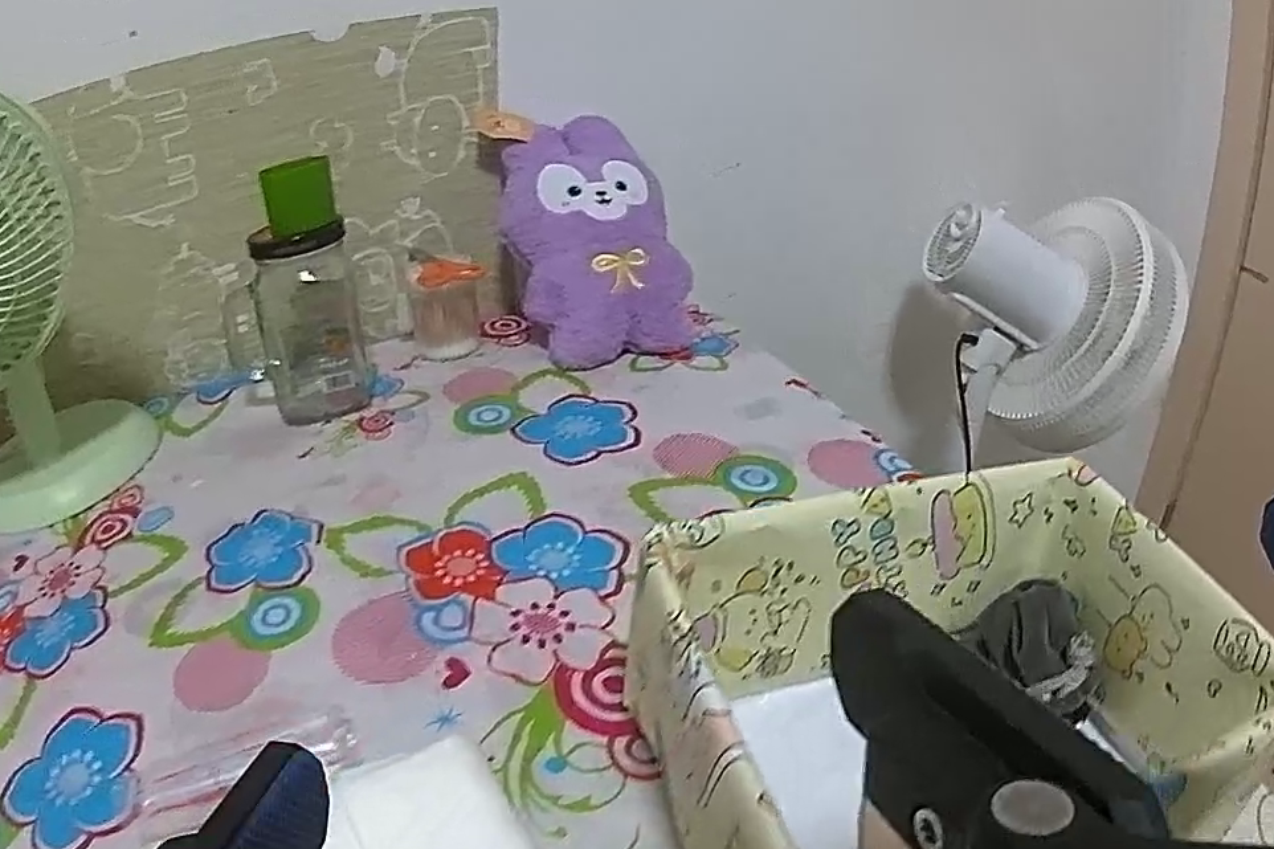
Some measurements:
Starting at the yellow cartoon-print box at (738, 591) in the picture, would you move down or up to reach the purple plush toy?
=> up
Is the purple plush toy under 0.22 meters wide?
=> yep
The purple plush toy is the target. Does the yellow cartoon-print box at (738, 591) need to go farther from the camera or closer to it to reach it? Answer with one word.
=> farther
